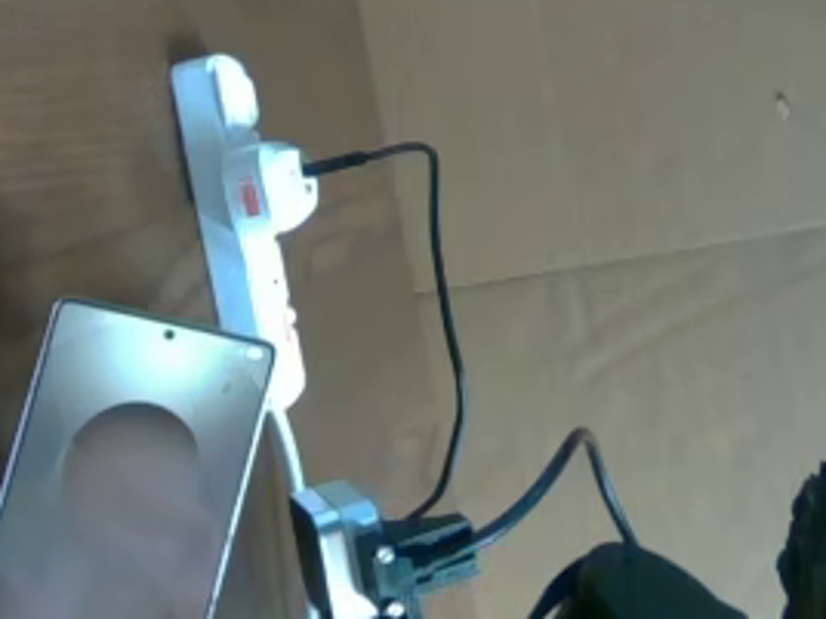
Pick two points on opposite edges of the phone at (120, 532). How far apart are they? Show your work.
True size ≈ 7.7 cm
Opposite edges: (0, 500), (223, 560)
Size in the image = √((223 − 0)² + (560 − 500)²) = 231 px
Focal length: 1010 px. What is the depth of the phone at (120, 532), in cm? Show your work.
Depth = focal length × true size / size in the image = 1010 × 7.7 / 231 = 33.7 cm
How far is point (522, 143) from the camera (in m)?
0.937
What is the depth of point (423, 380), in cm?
93.7
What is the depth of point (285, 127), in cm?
72.6
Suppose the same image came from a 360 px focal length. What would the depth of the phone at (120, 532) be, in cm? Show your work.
Depth = focal length × true size / size in the image = 360 × 7.7 / 231 = 12.0 cm
